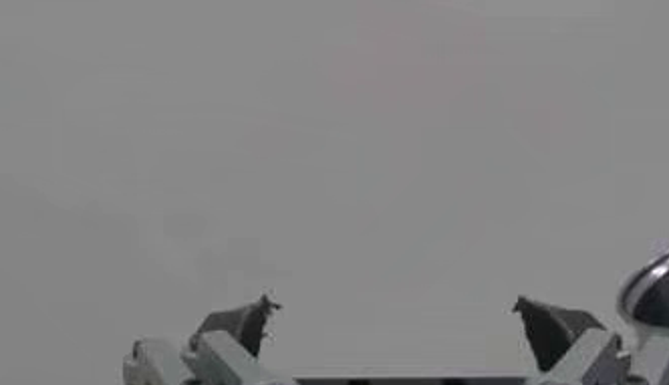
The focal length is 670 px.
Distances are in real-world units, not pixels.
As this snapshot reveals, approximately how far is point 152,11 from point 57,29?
9.0cm

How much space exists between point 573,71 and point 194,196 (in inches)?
16.71

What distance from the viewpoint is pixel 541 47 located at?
712 mm

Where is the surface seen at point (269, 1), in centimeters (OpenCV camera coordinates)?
(-6.5, -19.1, 65.8)

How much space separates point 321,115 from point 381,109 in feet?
0.20

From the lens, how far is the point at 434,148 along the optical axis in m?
0.69

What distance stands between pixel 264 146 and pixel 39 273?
24.7 cm

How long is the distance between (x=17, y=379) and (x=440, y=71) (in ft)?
1.69

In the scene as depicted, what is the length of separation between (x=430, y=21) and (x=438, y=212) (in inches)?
7.84

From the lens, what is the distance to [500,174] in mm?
693

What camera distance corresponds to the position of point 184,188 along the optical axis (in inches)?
25.81

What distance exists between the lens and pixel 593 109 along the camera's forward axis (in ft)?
2.33

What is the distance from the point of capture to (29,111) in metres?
0.64

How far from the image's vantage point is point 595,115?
0.71 m

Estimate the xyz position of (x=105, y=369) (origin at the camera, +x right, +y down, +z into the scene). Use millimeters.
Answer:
(-223, 173, 663)

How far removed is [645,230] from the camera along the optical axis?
70.2 cm

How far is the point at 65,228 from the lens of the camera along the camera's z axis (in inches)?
25.47

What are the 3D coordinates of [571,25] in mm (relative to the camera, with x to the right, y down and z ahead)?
(262, -185, 717)
